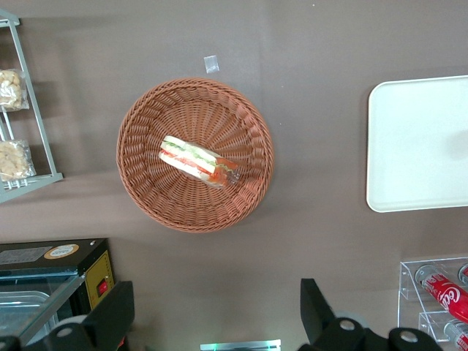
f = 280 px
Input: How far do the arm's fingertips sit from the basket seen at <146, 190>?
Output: Roughly 44.4cm.
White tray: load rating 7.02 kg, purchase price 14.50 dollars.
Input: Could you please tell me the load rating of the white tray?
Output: The load rating of the white tray is 7.02 kg.
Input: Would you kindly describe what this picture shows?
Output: A robot's gripper is above a grey surface with a wrapped sandwich in a round wicker basket, a white tray, red bottles in a clear container, a rack with packaged food and a black and yellow appliance.
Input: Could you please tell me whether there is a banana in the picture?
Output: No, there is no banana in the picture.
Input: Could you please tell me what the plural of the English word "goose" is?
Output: Geese
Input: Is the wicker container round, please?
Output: Yes, it is round.
